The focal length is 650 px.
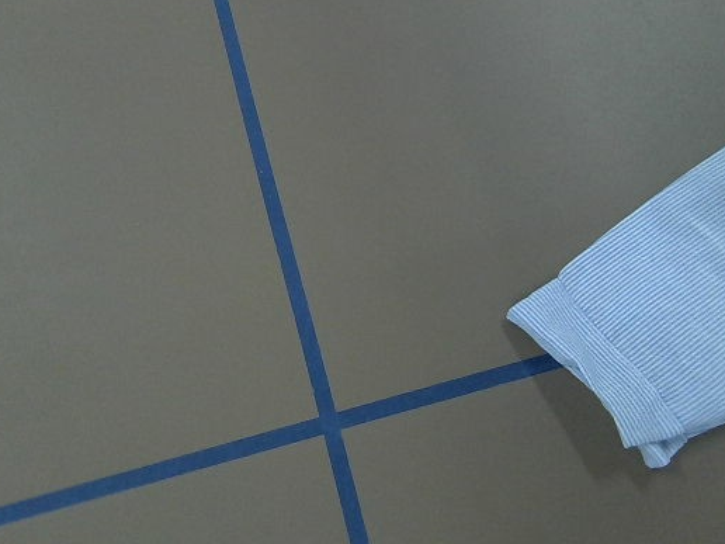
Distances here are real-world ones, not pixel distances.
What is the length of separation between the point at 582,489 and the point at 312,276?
19.6cm

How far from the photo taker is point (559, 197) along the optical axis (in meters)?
0.415

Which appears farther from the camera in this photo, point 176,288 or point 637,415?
point 176,288

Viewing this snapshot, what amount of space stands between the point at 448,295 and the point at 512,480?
0.110 metres

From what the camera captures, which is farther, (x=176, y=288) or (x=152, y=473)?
(x=176, y=288)

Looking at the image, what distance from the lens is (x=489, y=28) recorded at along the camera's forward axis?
44.9 centimetres

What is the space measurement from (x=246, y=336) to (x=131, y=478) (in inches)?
4.02

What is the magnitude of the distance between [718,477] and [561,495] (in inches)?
3.46

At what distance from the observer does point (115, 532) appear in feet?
1.191

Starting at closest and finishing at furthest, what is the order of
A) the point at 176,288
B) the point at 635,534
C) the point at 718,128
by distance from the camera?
the point at 635,534 < the point at 176,288 < the point at 718,128

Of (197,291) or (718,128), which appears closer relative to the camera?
(197,291)

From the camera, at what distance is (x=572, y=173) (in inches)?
16.52

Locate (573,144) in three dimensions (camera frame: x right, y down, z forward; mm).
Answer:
(137, -83, 425)

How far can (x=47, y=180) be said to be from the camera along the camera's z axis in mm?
421

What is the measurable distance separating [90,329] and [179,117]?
15.0cm

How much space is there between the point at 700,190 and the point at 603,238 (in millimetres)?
69

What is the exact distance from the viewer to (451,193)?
41.7cm

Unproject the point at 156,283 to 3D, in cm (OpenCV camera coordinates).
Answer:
(-12.8, 0.7, 40.2)

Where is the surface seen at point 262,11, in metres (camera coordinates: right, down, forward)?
(-0.071, -0.183, 0.455)

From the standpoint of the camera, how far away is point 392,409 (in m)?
0.381

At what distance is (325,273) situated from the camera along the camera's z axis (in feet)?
1.321

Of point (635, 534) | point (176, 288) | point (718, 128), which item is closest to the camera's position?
point (635, 534)

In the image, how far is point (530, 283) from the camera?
0.401 meters
